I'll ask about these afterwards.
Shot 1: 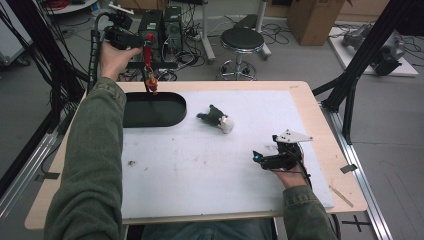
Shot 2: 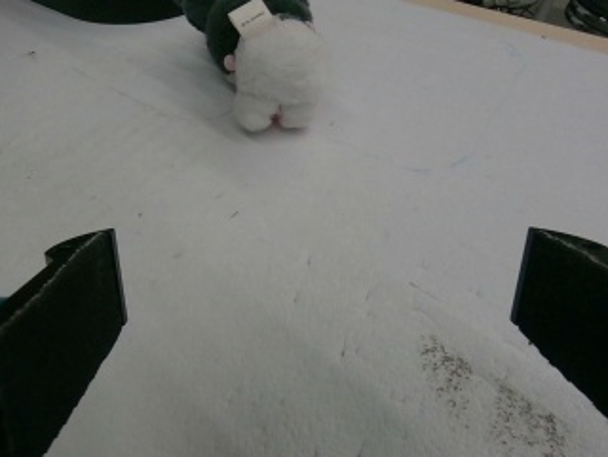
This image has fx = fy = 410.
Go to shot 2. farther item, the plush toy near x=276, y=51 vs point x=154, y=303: the plush toy near x=276, y=51
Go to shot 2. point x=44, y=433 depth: 62 mm
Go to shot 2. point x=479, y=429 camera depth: 138 mm
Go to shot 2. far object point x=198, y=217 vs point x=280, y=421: point x=198, y=217
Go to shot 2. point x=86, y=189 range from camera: 198 mm
